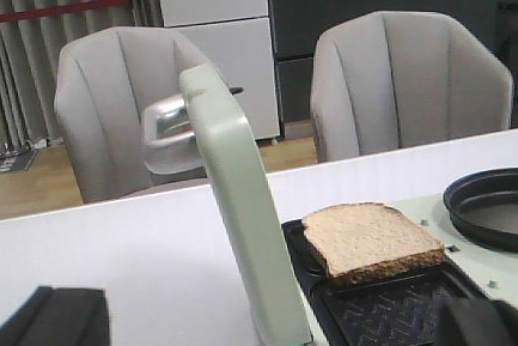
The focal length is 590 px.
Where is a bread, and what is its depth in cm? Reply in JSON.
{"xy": [363, 242], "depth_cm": 54.1}
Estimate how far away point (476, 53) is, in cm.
136.5
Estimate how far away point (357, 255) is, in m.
0.52
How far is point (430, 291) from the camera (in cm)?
48.2
